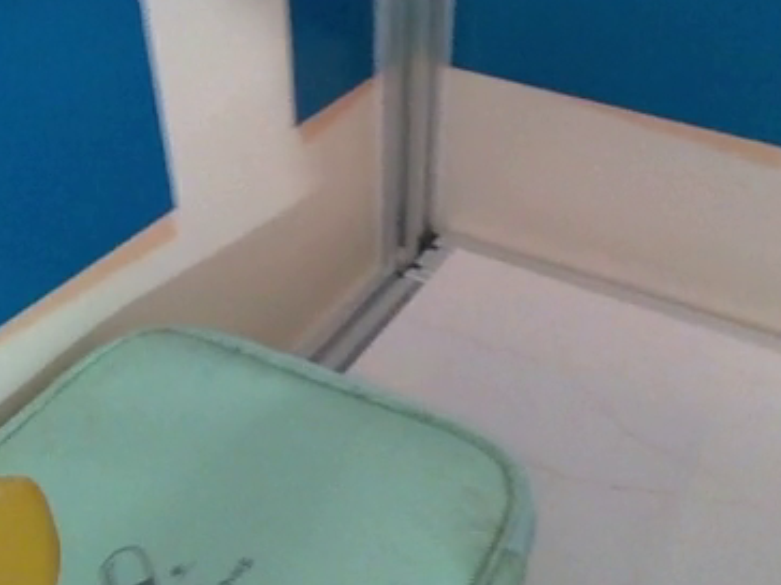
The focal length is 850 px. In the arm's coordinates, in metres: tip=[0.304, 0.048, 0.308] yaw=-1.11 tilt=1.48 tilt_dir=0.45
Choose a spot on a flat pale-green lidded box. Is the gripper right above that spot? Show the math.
Flat pale-green lidded box: at (264, 530)
Going straight down, the gripper lands: below the image
Error right in the image: about -0.065 m
Error up in the image: about 0.153 m
Image right, in the arm's axes = (cos(yaw), sin(yaw)) = (cos(-1.11), sin(-1.11)) = (0.445, -0.896)
Image up, in the arm's axes = (-sin(yaw), cos(yaw)) = (0.896, 0.445)
Move = error right * image right + error up * image up = -0.065 * (0.445, -0.896) + 0.153 * (0.896, 0.445) = (0.108, 0.126) m
New position = tip + move = (0.304, 0.048) + (0.108, 0.126) = (0.412, 0.174) m
Length of the move = sqrt(0.108^2 + 0.126^2) = 0.166 m
Lined up (within 0.02 m)? 0.166 >= 0.02, so no
